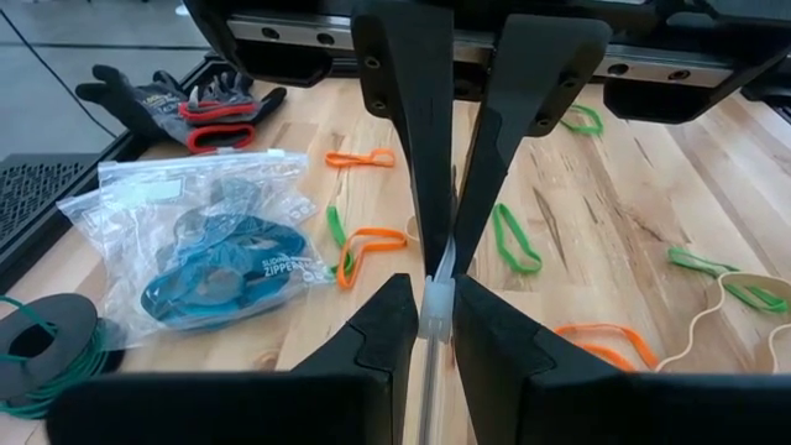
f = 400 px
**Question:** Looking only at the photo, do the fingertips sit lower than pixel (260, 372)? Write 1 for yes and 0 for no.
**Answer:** 0.

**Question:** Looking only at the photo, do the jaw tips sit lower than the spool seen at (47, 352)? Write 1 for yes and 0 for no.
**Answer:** 0.

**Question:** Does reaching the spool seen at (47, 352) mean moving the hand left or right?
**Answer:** Should be left.

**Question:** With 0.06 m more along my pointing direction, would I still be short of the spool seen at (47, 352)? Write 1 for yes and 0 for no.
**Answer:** 1

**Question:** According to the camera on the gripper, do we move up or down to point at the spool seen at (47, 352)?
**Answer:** I'd say down.

